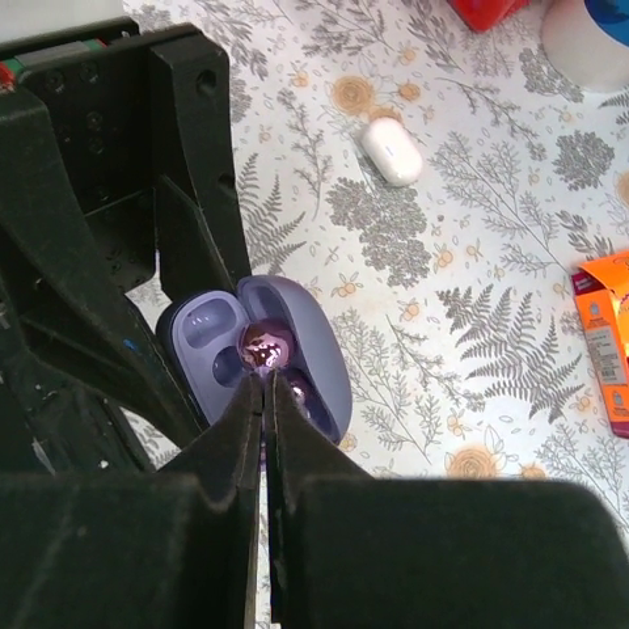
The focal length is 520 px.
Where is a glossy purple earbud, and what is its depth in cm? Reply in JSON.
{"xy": [265, 343], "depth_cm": 15.4}
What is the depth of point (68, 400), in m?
0.455
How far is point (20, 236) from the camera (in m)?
0.131
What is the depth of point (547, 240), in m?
0.482
